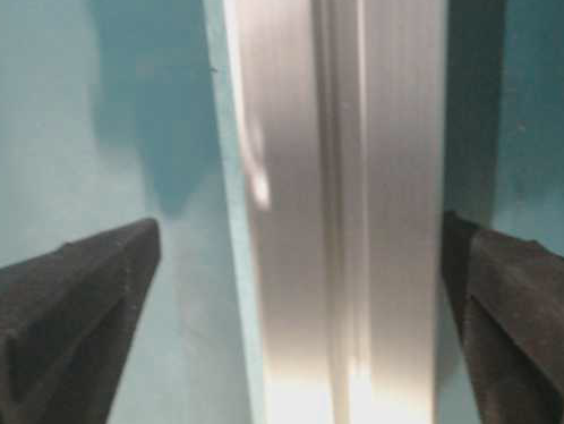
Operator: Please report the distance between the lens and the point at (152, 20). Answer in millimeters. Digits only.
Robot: 154
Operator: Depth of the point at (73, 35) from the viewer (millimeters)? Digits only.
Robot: 156
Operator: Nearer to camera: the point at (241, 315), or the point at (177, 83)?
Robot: point at (177, 83)
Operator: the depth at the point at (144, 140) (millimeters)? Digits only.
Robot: 166
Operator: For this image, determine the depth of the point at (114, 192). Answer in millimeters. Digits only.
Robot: 172
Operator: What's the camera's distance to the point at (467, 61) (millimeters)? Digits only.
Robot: 153
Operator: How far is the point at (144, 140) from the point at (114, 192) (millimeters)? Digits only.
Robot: 15
